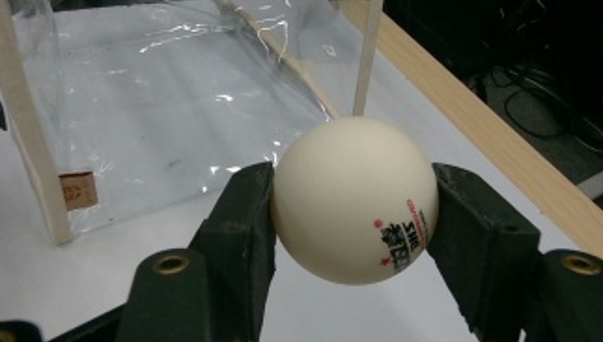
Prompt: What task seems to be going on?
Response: A gripper seems to be grasping or moving a small white ball.

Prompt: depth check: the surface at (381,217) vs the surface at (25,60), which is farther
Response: the surface at (25,60)

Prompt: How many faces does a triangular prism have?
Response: A triangular prism has five faces.

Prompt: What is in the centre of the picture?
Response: It is a white ball with black and red printing, like a ping-pong ball.

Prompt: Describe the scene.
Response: Two dark gripper fingers hold a printed white ball above a white surface. Behind it are clear plastic sheeting and pale wooden strips. A wooden edge runs along the right, with dark cables beyond it.

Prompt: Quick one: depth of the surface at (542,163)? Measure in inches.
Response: ~17.1 inches

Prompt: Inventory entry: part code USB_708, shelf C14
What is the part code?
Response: The part code is USB_708.

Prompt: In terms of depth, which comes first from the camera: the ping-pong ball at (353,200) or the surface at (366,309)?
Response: the ping-pong ball at (353,200)

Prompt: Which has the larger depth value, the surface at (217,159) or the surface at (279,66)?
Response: the surface at (279,66)

